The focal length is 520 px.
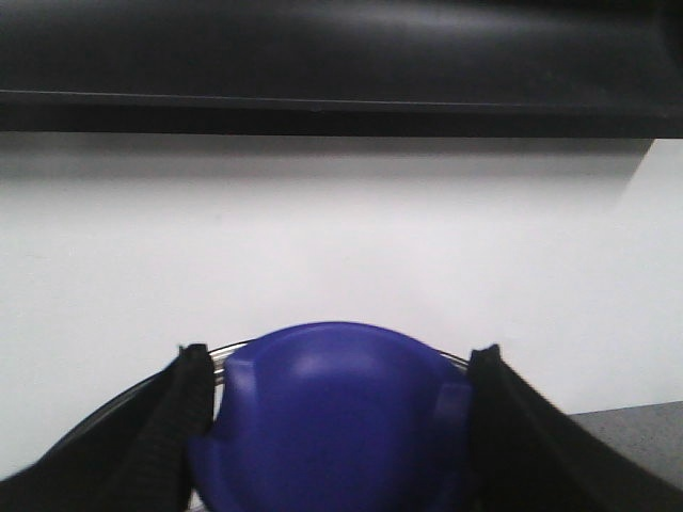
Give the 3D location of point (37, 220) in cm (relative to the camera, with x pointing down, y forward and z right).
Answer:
(-1.0, 36.2, -20.7)

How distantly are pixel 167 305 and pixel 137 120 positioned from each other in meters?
0.168

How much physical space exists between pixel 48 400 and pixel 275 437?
15.30 inches

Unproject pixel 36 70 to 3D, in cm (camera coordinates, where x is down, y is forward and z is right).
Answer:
(-8.7, 28.3, -16.3)

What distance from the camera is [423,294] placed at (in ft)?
1.493

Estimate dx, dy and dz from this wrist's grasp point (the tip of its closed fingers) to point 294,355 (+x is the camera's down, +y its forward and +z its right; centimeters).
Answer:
(-0.6, 0.2, -1.0)

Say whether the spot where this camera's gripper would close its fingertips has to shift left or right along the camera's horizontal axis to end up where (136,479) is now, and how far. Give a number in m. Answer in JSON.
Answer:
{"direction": "left", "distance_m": 0.027}

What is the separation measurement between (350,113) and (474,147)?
140mm

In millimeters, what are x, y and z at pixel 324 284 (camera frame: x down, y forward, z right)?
(41, 430, -14)

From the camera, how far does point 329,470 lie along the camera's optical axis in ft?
0.341

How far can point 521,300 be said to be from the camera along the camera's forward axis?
48.0 centimetres

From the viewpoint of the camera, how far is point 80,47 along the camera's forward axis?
28.7 centimetres

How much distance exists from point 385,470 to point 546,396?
0.485m

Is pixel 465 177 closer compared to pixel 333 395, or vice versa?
pixel 333 395

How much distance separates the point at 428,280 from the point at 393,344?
0.336 meters

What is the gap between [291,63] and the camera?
31.3 cm

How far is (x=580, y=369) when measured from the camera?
1.732 ft

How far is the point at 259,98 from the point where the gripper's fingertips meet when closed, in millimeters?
221

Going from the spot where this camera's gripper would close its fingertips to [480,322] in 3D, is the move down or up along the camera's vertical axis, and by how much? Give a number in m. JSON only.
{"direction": "down", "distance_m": 0.047}

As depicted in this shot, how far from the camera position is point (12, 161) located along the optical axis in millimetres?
345

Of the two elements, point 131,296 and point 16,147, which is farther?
point 131,296

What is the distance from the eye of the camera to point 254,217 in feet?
1.297

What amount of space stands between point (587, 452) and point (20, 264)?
0.393 meters

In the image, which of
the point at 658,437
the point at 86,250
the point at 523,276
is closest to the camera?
the point at 86,250

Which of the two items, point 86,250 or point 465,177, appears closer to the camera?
point 86,250

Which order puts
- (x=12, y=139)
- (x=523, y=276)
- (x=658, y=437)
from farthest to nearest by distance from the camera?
(x=658, y=437), (x=523, y=276), (x=12, y=139)

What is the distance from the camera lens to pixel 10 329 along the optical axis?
1.269 feet
